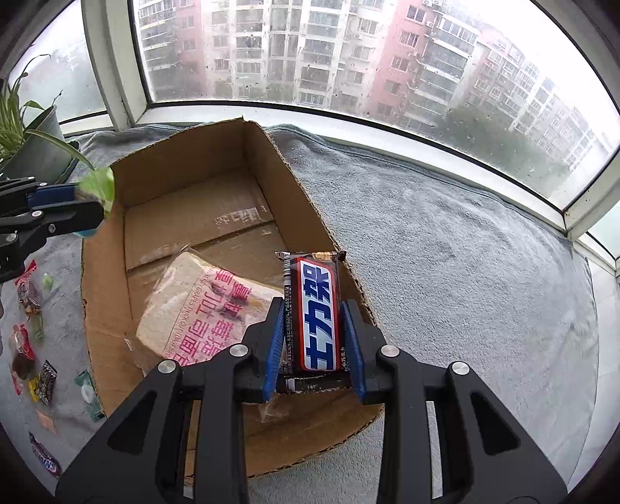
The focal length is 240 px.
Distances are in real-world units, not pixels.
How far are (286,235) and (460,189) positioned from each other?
0.819ft

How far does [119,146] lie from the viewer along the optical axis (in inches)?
10.05

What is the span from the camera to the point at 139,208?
203mm

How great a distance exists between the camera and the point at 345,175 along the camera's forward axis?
10.20 inches

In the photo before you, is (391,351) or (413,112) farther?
(413,112)

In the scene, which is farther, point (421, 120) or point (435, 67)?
point (421, 120)

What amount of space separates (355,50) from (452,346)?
325mm

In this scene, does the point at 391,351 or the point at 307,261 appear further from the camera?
the point at 307,261

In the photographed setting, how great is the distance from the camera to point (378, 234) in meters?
0.23

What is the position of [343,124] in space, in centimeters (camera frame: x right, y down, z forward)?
(4.1, -15.7, 28.1)

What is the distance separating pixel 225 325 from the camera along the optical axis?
0.412 ft

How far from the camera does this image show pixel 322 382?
93 mm

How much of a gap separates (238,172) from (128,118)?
245 millimetres

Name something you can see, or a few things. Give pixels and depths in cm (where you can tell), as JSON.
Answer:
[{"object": "potted plant", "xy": [37, 143]}, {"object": "wrapped bread slice", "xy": [202, 310], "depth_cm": 13.2}, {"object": "grey blanket", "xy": [445, 252], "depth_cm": 22.4}, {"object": "dark chocolate bar", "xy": [316, 310], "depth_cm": 10.5}]

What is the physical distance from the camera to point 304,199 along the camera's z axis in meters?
0.16

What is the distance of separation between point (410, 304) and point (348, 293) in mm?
92

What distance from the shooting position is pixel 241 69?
0.778ft

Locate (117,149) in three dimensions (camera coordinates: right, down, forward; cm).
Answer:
(-29.6, -14.7, 25.2)
